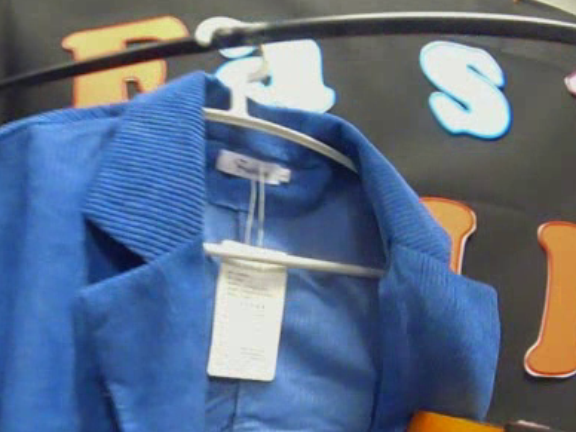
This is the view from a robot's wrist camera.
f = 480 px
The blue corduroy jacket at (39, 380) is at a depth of 19.6 centimetres.
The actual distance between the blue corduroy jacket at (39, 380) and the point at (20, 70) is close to 95.7 centimetres.
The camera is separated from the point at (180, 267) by 23.7 centimetres.
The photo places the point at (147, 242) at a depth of 23.6 centimetres.
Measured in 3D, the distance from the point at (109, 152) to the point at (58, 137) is 3.2 centimetres.
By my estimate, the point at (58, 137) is 24.7 centimetres from the camera.
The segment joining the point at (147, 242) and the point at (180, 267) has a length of 2.3 centimetres.
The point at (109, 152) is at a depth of 25.2 centimetres.
